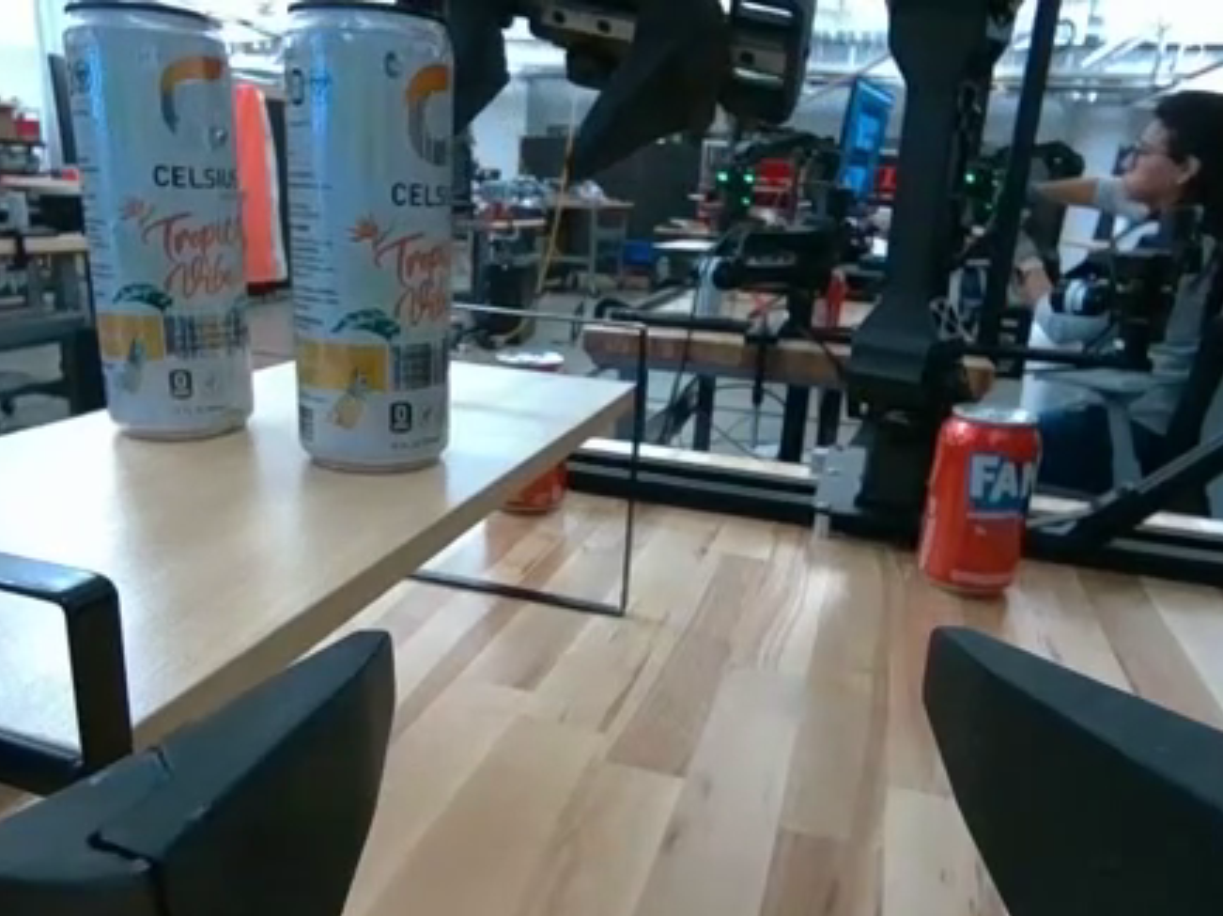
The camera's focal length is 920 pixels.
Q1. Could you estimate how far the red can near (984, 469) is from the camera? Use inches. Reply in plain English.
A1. The distance from the camera to the red can near (984, 469) is 24.1 inches.

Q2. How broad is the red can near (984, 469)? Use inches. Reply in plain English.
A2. The red can near (984, 469) is approximately 2.6 inches in width.

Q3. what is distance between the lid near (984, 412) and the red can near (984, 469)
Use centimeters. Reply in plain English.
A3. The lid near (984, 412) and the red can near (984, 469) are 4.4 centimeters apart.

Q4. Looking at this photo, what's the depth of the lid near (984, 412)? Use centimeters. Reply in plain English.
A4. The lid near (984, 412) sits 62.9 centimeters from the camera.

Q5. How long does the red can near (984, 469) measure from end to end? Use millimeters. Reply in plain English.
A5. The longest side of the red can near (984, 469) is approximately 128 millimeters.

